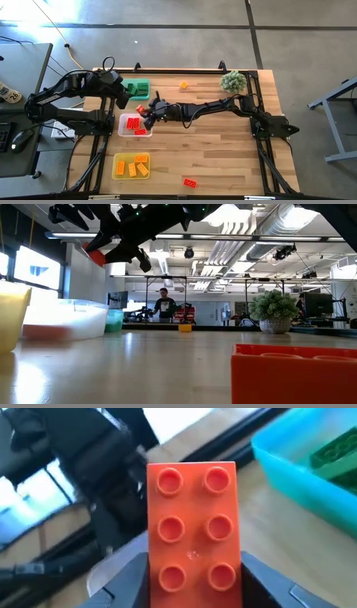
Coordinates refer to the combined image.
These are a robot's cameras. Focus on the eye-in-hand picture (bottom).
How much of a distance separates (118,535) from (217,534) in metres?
0.285

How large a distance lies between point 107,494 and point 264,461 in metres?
0.188

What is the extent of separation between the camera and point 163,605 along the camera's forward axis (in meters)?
0.088

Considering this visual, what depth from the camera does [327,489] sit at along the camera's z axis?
0.249 meters

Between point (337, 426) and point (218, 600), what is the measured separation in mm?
355

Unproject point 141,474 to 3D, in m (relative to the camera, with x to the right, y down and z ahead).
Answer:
(-0.046, -0.041, 0.337)

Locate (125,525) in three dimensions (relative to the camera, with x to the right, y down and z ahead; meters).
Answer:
(-0.071, 0.023, 0.362)

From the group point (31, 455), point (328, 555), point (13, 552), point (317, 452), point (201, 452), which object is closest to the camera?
point (328, 555)

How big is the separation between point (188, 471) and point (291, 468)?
0.216m

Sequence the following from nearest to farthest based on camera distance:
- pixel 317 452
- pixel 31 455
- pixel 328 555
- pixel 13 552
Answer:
pixel 328 555 → pixel 317 452 → pixel 13 552 → pixel 31 455

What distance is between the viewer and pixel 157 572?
0.295 feet

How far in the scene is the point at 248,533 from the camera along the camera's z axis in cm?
32.1

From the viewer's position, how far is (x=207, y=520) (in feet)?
0.295

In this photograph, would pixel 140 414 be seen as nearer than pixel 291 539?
No

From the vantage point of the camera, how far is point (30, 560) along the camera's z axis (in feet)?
1.447

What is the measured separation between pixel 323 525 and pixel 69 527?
14.83 inches

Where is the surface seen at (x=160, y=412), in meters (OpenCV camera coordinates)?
(-0.150, -0.764, 2.222)

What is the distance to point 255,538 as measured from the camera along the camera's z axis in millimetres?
314

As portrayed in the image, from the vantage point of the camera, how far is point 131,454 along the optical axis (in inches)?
12.25

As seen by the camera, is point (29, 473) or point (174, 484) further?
point (29, 473)

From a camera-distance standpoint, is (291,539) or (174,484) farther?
(291,539)

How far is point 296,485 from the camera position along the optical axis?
0.966ft
